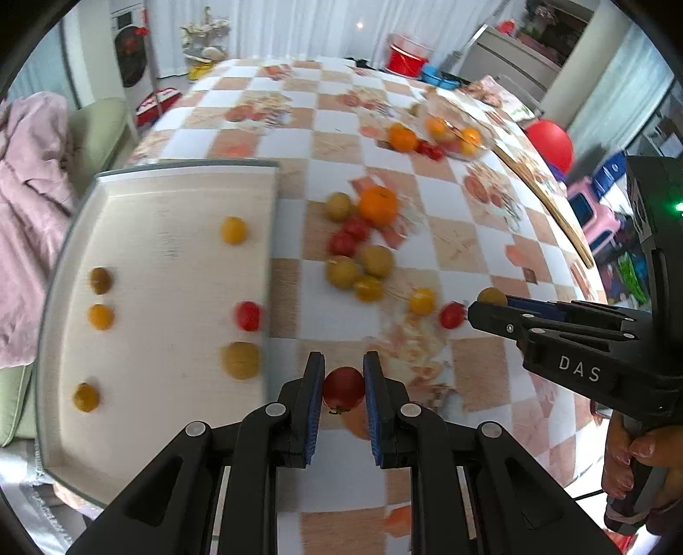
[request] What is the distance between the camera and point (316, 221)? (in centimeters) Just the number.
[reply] 23
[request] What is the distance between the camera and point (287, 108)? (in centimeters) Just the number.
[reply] 31
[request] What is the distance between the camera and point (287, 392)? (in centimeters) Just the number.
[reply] 9
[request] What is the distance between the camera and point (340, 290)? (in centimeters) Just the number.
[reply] 21
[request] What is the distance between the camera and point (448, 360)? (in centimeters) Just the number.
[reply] 20
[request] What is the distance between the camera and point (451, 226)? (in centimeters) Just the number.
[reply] 26
